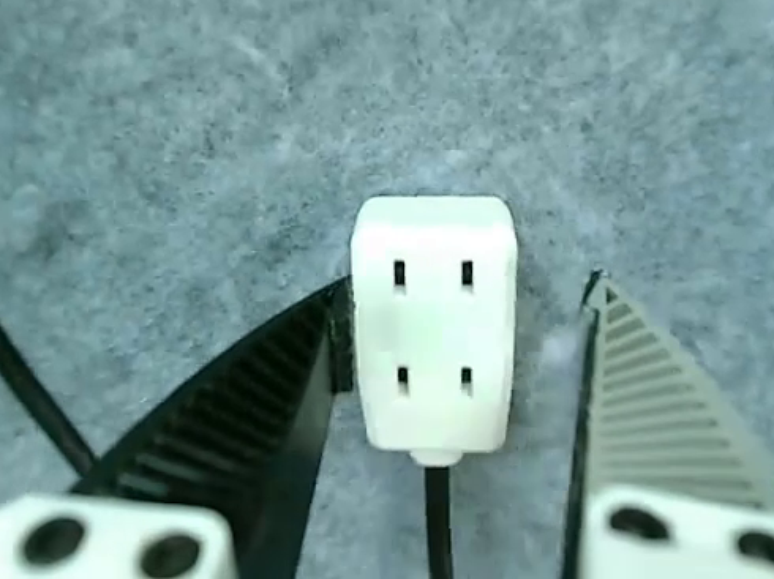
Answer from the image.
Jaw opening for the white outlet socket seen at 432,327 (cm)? The white outlet socket seen at 432,327: about 2.9 cm.
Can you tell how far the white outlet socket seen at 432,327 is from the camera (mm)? 131 mm from the camera.
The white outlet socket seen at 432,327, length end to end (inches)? Approximately 2.2 in.
